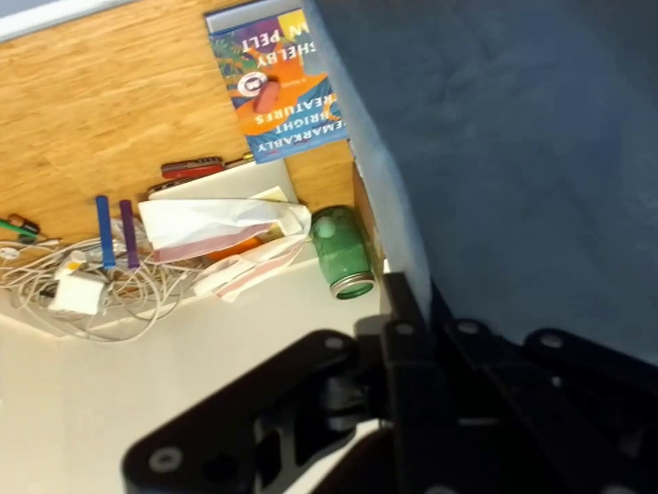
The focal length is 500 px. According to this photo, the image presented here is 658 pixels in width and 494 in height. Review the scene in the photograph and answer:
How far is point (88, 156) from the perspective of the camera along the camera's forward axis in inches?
26.93

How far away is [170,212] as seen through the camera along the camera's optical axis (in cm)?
81.4

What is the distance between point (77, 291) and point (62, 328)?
0.149m

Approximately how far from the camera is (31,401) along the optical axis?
915 mm

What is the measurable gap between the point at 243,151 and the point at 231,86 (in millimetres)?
179

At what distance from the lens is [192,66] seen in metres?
0.600

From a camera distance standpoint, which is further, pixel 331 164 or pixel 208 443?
pixel 331 164

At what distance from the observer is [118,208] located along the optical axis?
0.789m

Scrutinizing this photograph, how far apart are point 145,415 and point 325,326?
0.396 m

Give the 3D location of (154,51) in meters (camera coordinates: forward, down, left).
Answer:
(0.566, -0.222, 0.198)

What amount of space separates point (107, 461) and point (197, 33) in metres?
0.813

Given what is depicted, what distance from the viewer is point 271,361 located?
4.43 inches

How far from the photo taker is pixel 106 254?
0.738 meters

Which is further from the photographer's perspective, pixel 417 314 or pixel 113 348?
pixel 113 348

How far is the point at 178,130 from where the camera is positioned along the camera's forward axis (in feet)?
2.262

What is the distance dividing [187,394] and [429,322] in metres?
0.950

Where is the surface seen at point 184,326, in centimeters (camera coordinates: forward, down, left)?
(104.5, 16.7, 30.4)

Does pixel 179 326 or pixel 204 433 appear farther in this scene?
pixel 179 326

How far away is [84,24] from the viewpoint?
51.7 centimetres

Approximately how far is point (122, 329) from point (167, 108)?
0.564 meters

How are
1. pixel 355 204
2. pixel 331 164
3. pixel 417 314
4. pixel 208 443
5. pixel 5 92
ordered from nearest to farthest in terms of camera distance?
pixel 208 443 → pixel 417 314 → pixel 5 92 → pixel 331 164 → pixel 355 204

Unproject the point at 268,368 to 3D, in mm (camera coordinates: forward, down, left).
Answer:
(110, 27, 13)

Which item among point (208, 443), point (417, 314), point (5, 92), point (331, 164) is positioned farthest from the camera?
point (331, 164)
